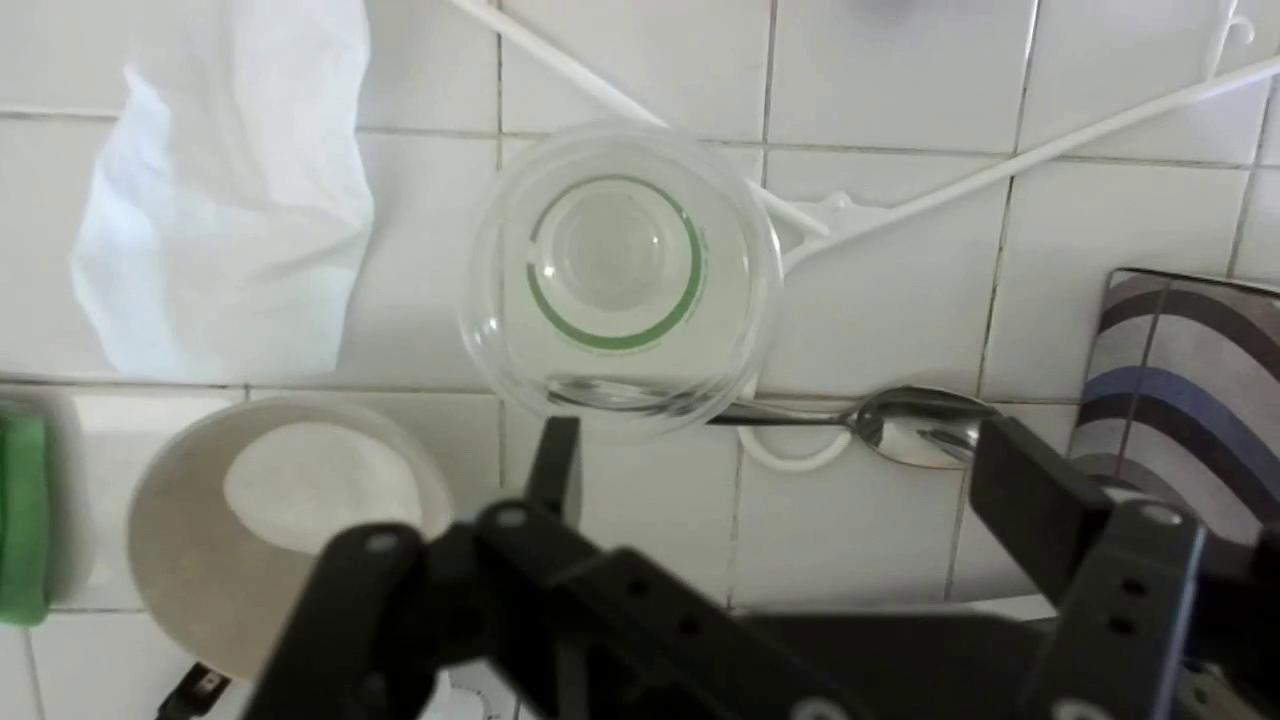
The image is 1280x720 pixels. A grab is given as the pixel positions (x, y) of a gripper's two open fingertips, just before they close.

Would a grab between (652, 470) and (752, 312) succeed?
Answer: No

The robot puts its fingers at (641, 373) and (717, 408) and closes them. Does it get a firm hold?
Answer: No

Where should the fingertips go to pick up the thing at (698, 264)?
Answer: [[615, 368], [706, 189]]

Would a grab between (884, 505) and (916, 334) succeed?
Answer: Yes

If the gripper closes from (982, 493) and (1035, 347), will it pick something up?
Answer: No

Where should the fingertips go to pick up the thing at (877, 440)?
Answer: [[892, 480], [917, 361]]

